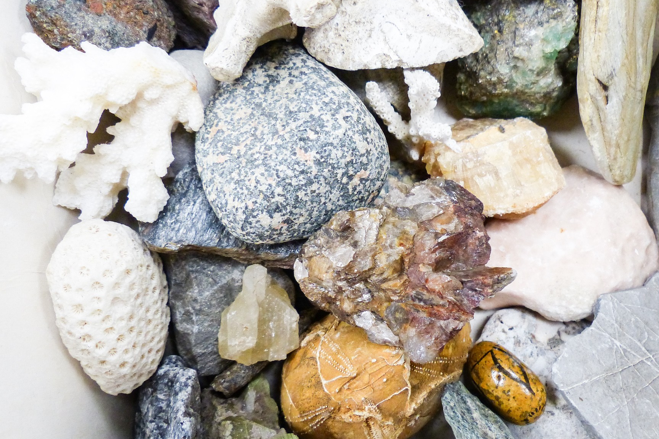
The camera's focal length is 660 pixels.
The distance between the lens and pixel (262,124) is 27.3cm.
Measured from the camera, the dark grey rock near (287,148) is 26.8cm away.
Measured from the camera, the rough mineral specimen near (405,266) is 26.8cm away.
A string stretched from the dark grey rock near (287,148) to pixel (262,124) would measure 1.7cm.
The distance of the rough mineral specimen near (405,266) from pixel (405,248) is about 0.8cm.
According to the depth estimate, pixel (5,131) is 24.6cm from the camera.
